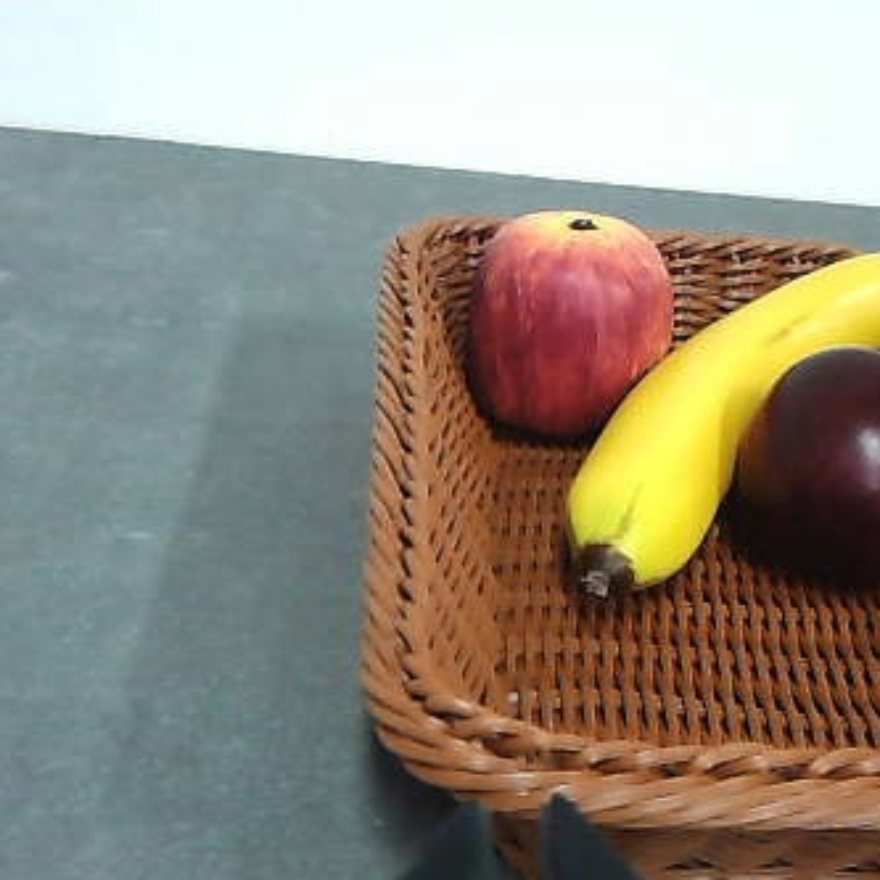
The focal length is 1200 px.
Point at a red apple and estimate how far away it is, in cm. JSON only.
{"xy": [569, 318], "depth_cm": 38.0}
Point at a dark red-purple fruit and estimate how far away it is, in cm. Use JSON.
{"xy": [860, 458], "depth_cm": 32.8}
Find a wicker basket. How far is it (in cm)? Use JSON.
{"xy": [841, 757], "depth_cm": 21.7}
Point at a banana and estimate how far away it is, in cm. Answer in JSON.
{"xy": [735, 397], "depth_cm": 36.9}
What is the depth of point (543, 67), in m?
0.689
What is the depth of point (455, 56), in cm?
68.3
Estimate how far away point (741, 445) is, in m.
0.362
